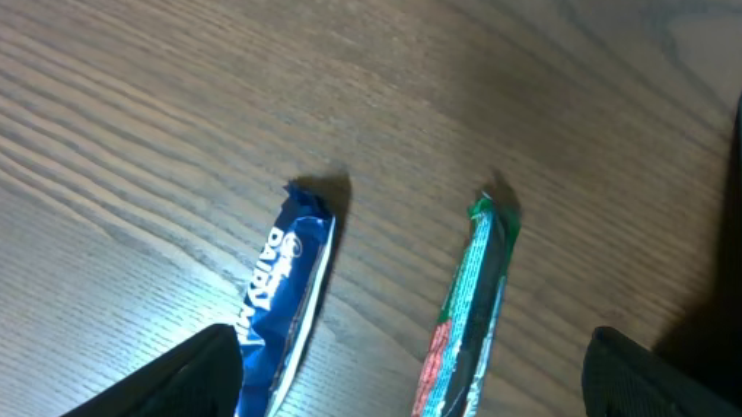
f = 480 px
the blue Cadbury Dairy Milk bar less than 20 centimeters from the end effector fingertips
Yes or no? Yes.
